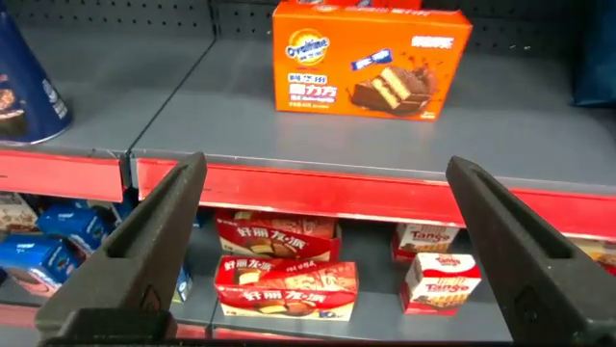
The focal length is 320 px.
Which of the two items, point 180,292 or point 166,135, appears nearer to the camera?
point 166,135

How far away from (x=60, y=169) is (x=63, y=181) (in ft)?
0.044

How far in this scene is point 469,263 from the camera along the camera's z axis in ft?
1.718

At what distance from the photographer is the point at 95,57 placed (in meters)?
0.445

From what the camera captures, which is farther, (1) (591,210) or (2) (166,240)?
(1) (591,210)

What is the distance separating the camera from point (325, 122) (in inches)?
13.29

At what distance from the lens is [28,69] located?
0.277 m

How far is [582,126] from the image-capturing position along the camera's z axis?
343 mm

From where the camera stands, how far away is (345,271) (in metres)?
0.530

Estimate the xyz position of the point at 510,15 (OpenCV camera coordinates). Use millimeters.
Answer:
(306, -235, 469)

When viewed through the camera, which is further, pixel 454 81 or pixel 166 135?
pixel 454 81

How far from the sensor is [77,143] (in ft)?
1.003

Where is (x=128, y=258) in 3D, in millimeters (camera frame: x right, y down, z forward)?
(-44, 21, 77)

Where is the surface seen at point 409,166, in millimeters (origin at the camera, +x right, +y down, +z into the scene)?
(94, -6, 289)

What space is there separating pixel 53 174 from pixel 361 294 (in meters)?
0.523

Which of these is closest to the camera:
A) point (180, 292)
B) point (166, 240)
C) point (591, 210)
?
point (166, 240)

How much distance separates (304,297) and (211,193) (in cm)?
31.1

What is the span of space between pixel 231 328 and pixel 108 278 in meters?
0.570

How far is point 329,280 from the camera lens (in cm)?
52.0

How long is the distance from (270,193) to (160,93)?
0.666 feet

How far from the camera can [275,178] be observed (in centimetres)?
28.5

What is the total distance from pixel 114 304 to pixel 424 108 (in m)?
0.328

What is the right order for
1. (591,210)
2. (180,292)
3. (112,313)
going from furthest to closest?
(180,292) → (591,210) → (112,313)
